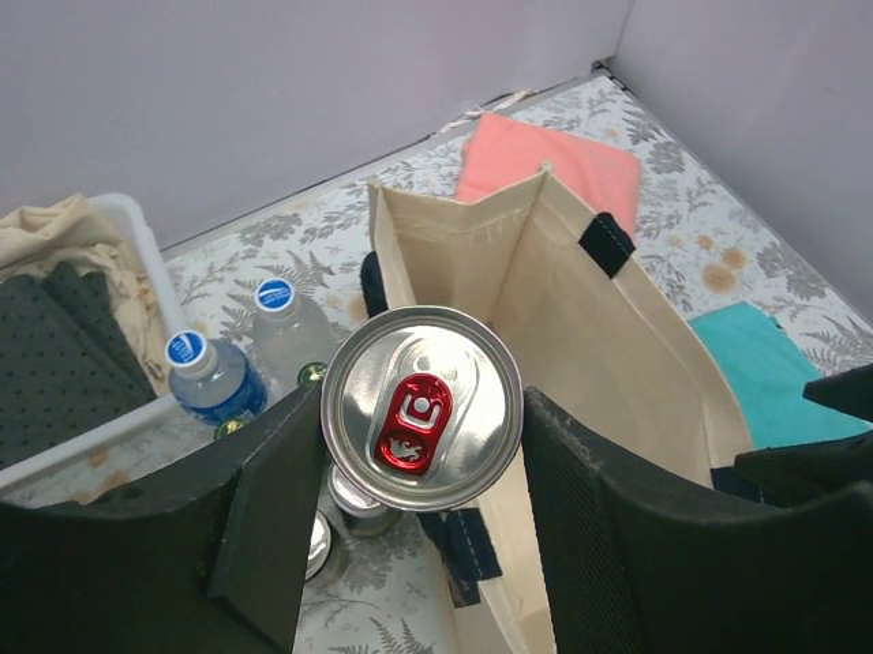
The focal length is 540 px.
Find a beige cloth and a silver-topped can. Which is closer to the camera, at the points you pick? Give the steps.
Beige cloth: pixel (71, 230), depth ≈ 54.2 cm
Silver-topped can: pixel (423, 405), depth ≈ 13.2 cm
Depths: 13.2 < 54.2
Answer: silver-topped can
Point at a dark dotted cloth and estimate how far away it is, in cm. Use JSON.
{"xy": [64, 387], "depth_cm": 51.5}
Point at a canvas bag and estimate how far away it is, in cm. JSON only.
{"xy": [525, 259], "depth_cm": 46.6}
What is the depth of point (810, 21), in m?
0.579
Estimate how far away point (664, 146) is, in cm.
74.9
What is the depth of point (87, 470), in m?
0.537
